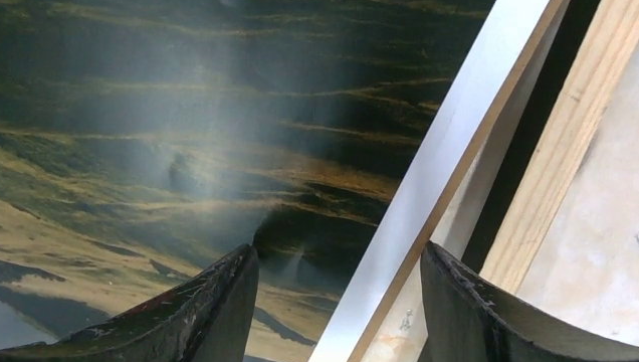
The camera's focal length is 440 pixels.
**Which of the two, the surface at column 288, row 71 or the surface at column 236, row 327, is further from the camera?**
My answer is the surface at column 288, row 71.

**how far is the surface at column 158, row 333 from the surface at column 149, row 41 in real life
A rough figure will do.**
Close to 10cm.

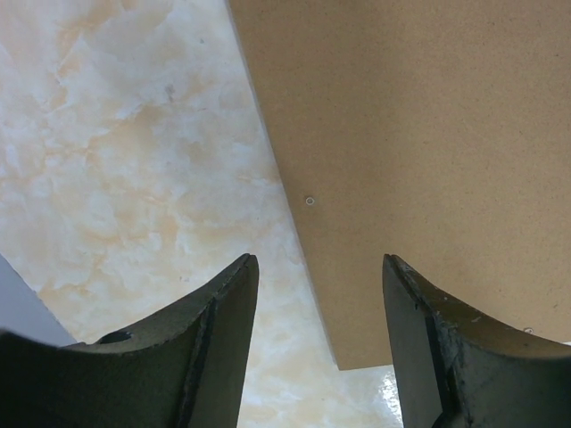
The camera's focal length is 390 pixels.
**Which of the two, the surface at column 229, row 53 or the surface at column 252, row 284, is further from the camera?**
My answer is the surface at column 229, row 53.

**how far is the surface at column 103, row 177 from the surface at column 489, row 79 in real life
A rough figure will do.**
Close to 21cm.

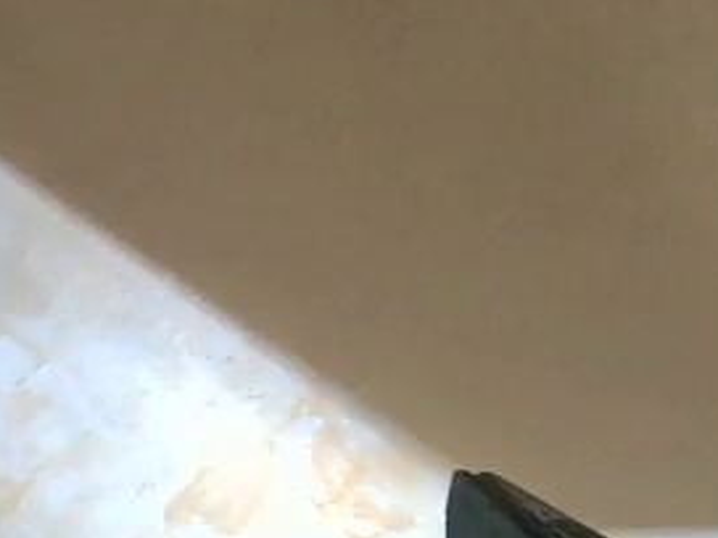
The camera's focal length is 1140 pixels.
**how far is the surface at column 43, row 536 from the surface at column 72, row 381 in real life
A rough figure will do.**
Close to 5cm.

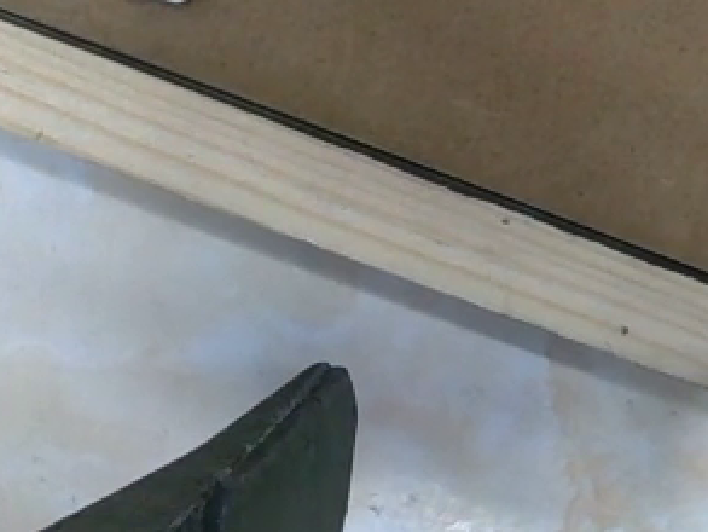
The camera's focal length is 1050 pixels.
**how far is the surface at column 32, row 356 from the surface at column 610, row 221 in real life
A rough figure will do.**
Close to 10cm.

